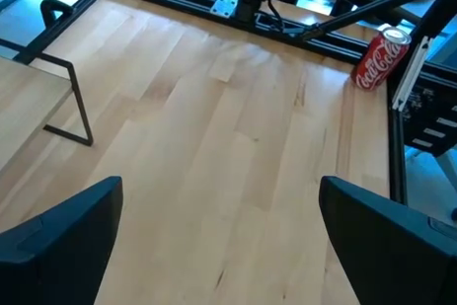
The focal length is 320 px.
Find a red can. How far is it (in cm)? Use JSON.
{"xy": [388, 46], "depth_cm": 60.4}
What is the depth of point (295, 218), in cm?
49.5
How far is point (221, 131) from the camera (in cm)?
58.3
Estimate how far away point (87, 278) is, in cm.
8.1
